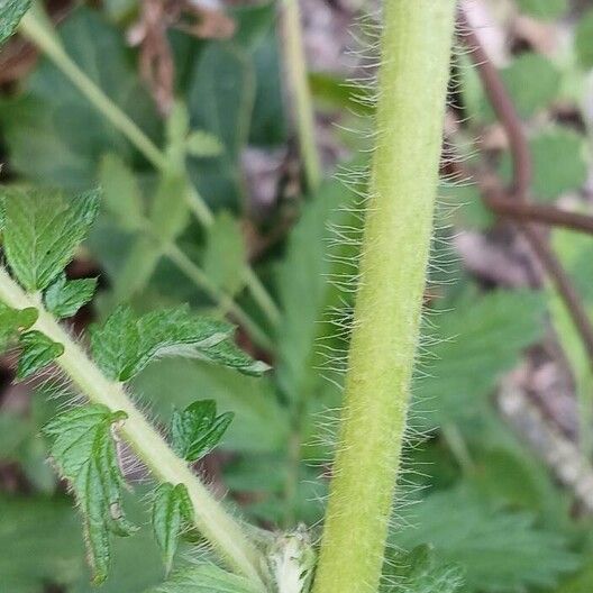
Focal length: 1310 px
Tell me the distance from the camera to the serrated leaf at (487, 541). Answer: 217 mm
What's your best estimate of how long the green leaf at (91, 476) is? Answer: 19 mm
